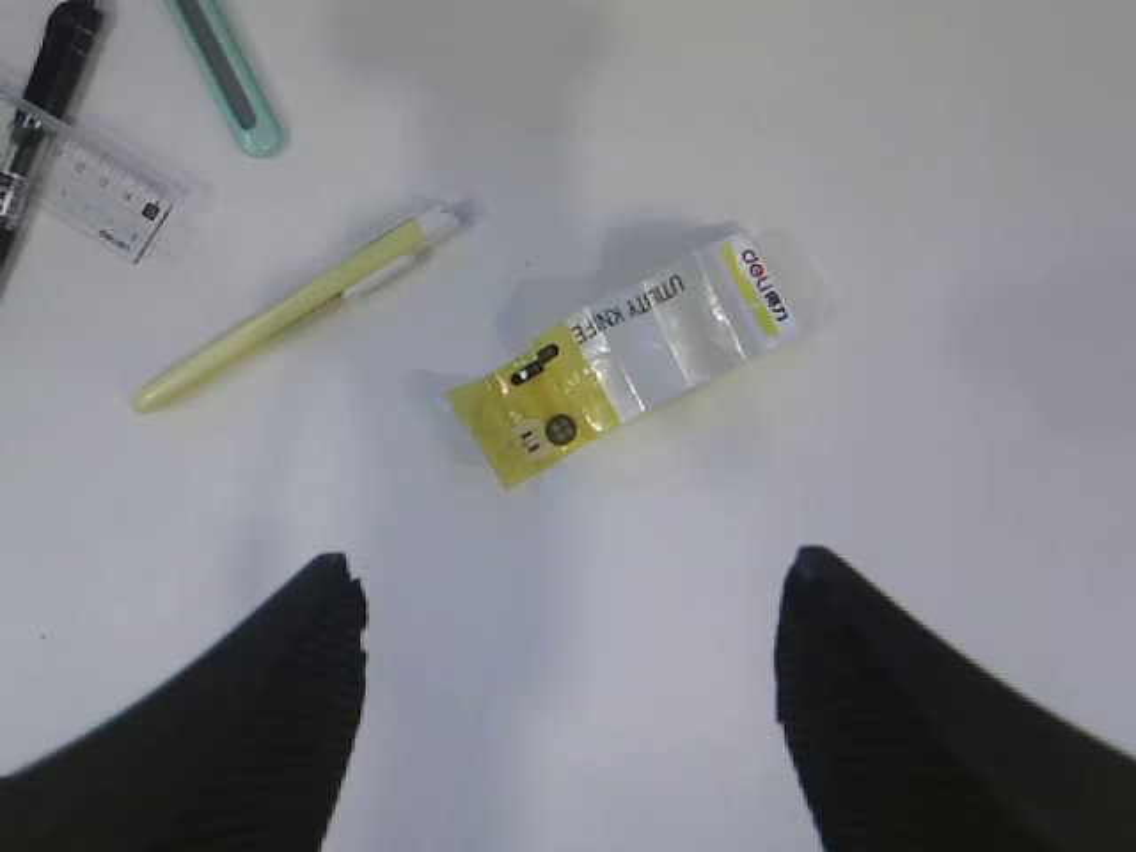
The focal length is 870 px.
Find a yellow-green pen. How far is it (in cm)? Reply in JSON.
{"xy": [387, 256], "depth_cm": 29.8}
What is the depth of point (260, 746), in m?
0.083
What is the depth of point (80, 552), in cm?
31.1
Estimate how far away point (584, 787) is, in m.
0.300
